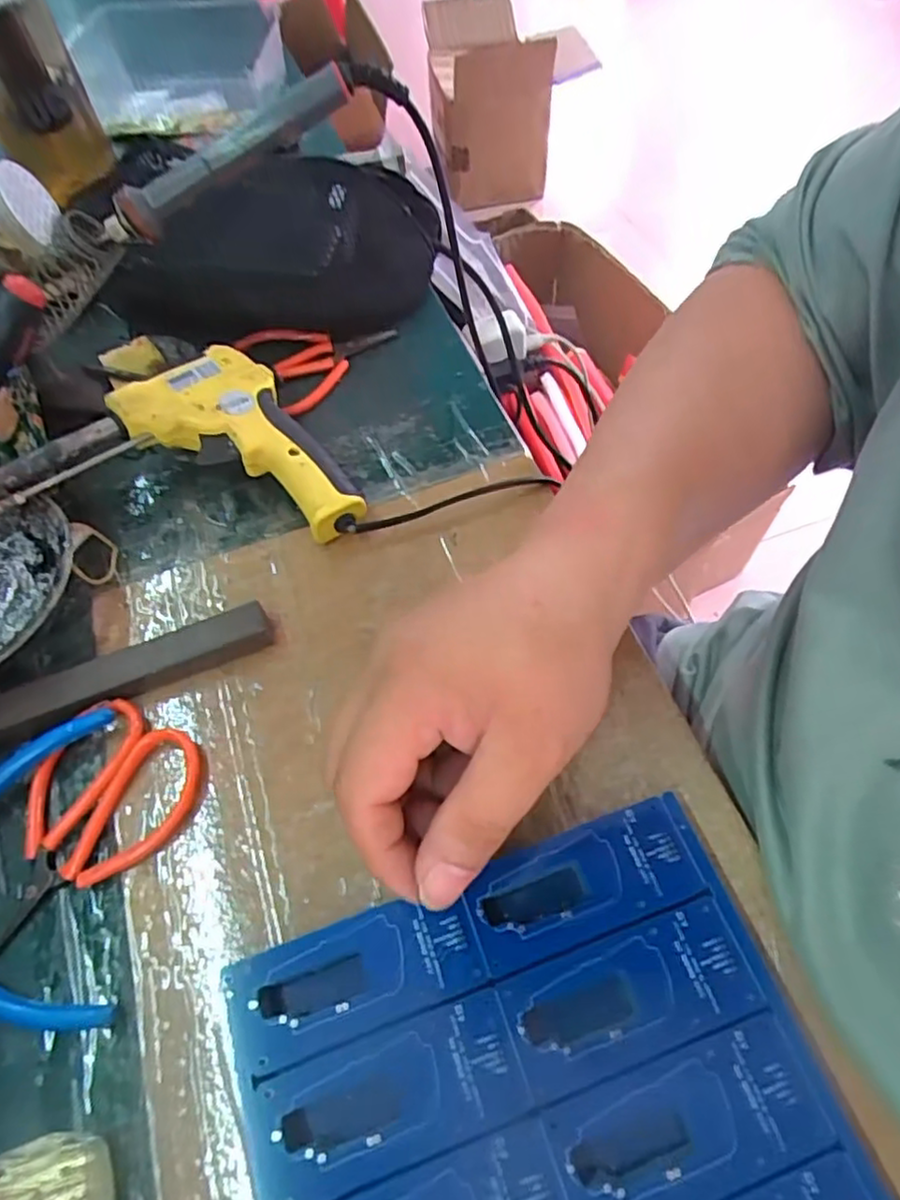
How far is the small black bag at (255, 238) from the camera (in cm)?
46.4
